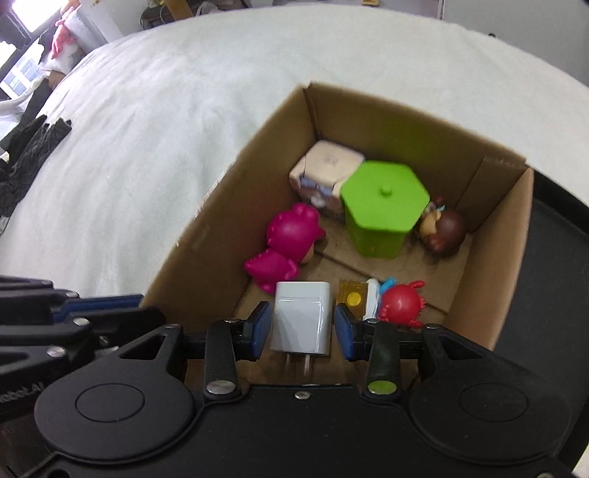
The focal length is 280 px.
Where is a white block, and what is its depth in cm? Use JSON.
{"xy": [301, 325], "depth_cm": 14.4}
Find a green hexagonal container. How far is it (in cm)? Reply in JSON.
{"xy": [385, 198], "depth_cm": 15.7}
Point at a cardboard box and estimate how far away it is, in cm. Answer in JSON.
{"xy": [201, 284], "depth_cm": 15.2}
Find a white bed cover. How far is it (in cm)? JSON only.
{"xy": [162, 107], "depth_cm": 34.1}
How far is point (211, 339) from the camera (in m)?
0.080
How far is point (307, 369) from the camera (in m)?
0.161
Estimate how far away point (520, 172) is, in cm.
11.0
